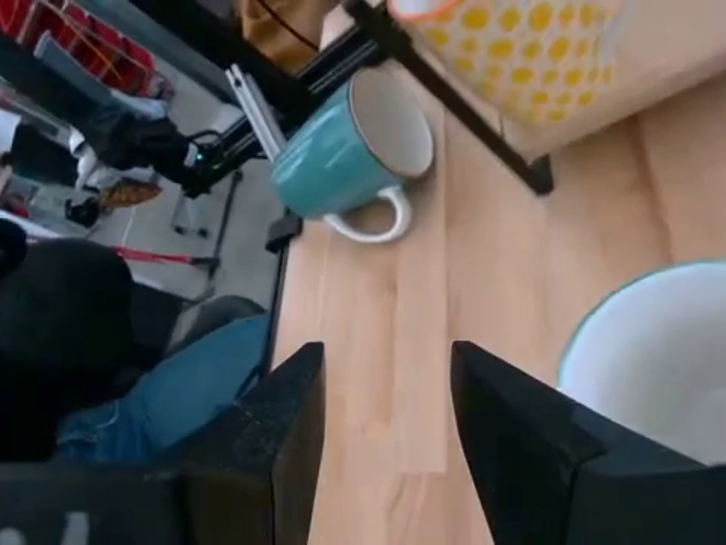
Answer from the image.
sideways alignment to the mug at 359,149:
0.2 centimetres to the left
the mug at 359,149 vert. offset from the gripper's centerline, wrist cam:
1.5 centimetres up
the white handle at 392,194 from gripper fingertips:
28.9 centimetres
